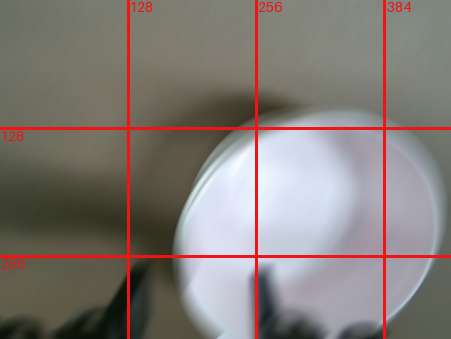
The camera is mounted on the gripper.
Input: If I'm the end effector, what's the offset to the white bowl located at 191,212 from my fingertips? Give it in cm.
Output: left 0.3 centimeters / up 4.0 centimeters / back 0.2 centimeters
